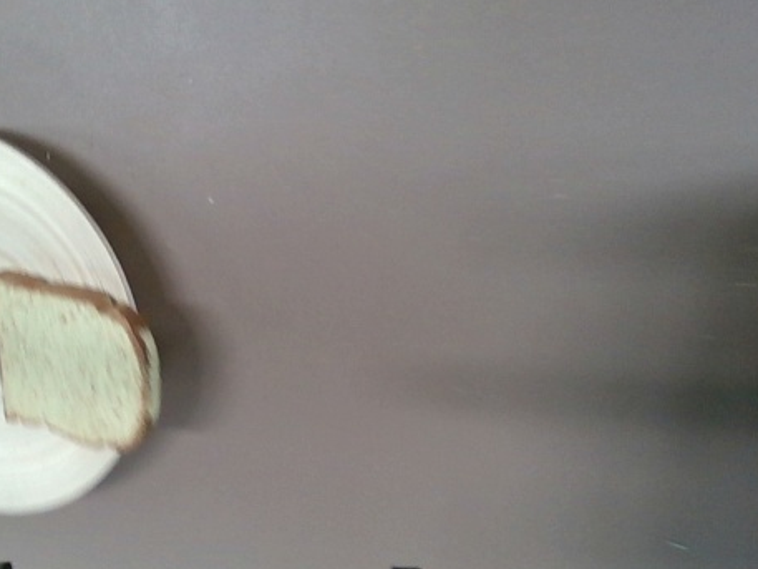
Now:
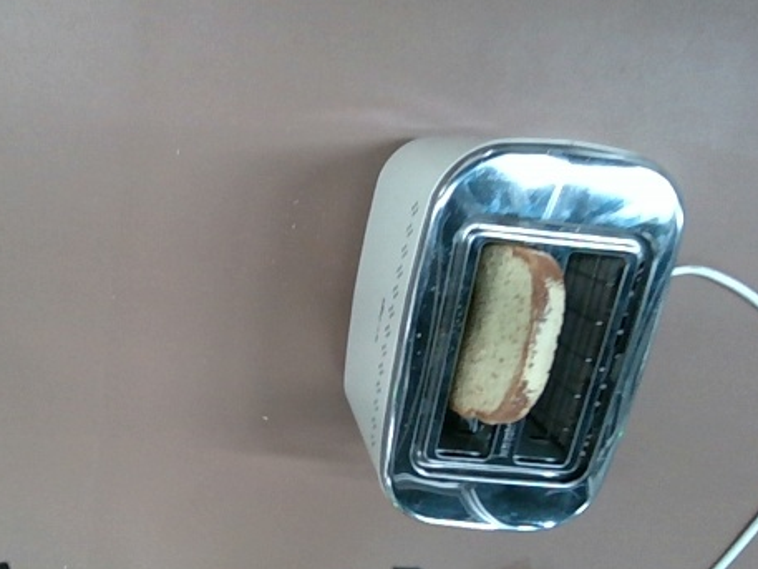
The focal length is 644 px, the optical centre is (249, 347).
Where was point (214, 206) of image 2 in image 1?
[616, 265]
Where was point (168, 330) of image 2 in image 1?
[538, 432]
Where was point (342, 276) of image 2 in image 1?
out of view
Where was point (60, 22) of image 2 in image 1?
[396, 42]
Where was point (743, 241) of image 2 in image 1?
out of view
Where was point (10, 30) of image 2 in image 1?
[330, 65]
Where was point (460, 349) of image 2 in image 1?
out of view
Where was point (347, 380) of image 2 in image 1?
out of view
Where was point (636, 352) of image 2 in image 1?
out of view
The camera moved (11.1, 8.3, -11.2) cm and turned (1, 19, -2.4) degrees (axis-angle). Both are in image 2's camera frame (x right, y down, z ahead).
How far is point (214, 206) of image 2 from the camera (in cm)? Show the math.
In image 1: (616, 265)
Lens distortion: small
With the camera's turn undone = (616, 265) rotated by (-1, -19, 2.4) degrees = (372, 295)
Shift in x = 372 - 214 = 158 px
Pixels from centre = 372 - 249 = 123 px
Depth = (focal length × move right - pixels from centre × move ahead) / shift = (644 × 11.1 - 123 × (-11.2)) / 158 = (7148.4 - (-1377.6)) / 158 = 8526 / 158 = 54.0 cm
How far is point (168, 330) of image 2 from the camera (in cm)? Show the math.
In image 1: (538, 432)
Lens distortion: small
With the camera's turn undone = (538, 432) rotated by (-1, -19, 2.4) degrees = (304, 443)
Shift in x = 304 - 168 = 136 px
Pixels from centre = 304 - 249 = 55 px
Depth = (focal length × move right - pixels from centre × move ahead) / shift = (644 × 11.1 - 55 × (-11.2)) / 136 = (7148.4 - (-616)) / 136 = 7764.4 / 136 = 57.1 cm
